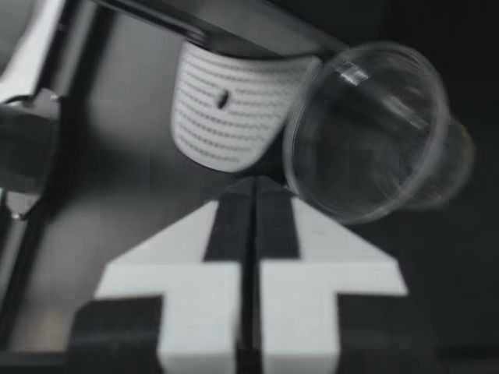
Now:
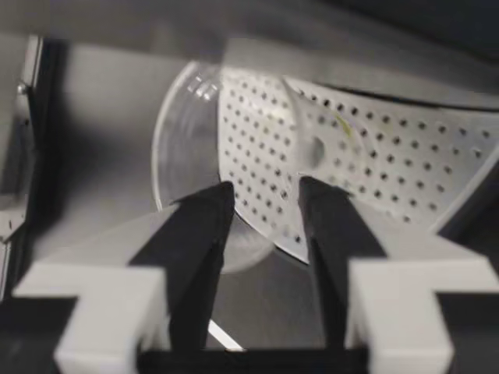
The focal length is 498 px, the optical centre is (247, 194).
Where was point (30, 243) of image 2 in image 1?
[42, 225]
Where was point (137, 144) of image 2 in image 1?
[128, 129]
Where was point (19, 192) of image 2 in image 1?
[39, 178]
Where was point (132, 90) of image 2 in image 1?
[130, 92]
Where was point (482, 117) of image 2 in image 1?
[299, 60]
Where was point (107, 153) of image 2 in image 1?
[107, 140]
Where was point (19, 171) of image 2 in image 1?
[43, 159]
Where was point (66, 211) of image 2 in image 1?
[73, 189]
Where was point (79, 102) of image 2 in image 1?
[94, 107]
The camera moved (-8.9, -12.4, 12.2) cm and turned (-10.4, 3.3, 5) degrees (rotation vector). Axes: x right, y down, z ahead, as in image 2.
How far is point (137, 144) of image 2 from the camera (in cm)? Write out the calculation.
In image 1: (128, 129)
Lens distortion: small
With the camera's turn undone = (128, 129) rotated by (10.4, -3.3, -5) degrees = (82, 45)
Shift in y = 45 - 144 = -99 px
Pixels from centre = 45 - 194 = -149 px
Depth = (focal length * move down - pixels from centre * move ahead) / shift = (498 * (-12.4) - (-149) * 12.2) / (-99) = (-6175.2 - (-1817.8)) / (-99) = -4357.4 / (-99) = 44.0 cm
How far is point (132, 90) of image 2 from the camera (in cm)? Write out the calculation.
In image 1: (130, 92)
Lens distortion: small
With the camera's turn undone = (130, 92) rotated by (10.4, -3.3, -5) degrees = (79, 4)
Shift in y = 4 - 90 = -86 px
Pixels from centre = 4 - 194 = -190 px
Depth = (focal length * move down - pixels from centre * move ahead) / shift = (498 * (-12.4) - (-190) * 12.2) / (-86) = (-6175.2 - (-2318)) / (-86) = -3857.2 / (-86) = 44.9 cm
